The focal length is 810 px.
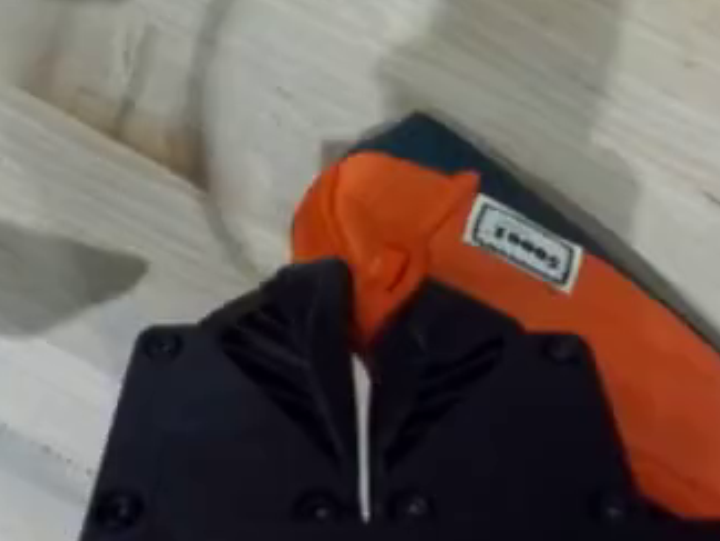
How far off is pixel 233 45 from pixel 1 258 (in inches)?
5.05

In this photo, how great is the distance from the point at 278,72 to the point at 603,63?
0.112m

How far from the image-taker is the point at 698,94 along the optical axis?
0.889 feet

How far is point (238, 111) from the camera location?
28.8cm

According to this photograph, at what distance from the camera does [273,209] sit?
30.1 centimetres

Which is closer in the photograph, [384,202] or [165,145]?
[384,202]

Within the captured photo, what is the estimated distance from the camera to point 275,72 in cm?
28.2

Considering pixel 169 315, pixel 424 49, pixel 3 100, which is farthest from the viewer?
pixel 169 315

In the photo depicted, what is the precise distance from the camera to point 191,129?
11.51 inches

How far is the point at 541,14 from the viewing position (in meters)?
0.267

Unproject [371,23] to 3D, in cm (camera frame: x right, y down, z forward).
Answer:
(0.4, -8.5, 27.3)

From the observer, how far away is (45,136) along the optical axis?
0.299 meters

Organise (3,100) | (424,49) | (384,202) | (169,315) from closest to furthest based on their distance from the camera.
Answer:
(384,202)
(424,49)
(3,100)
(169,315)

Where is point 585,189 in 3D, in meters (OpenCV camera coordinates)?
(0.080, -0.029, 0.287)

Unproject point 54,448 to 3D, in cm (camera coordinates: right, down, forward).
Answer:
(-13.0, 7.6, 34.9)

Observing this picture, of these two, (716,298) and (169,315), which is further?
(169,315)

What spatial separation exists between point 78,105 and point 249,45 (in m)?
0.068

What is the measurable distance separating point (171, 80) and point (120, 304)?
92 millimetres

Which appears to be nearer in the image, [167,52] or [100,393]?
[167,52]

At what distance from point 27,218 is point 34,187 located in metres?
0.013

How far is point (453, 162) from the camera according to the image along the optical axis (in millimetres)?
269

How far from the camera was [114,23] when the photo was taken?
28.1cm

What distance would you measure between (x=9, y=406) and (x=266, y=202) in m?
0.146
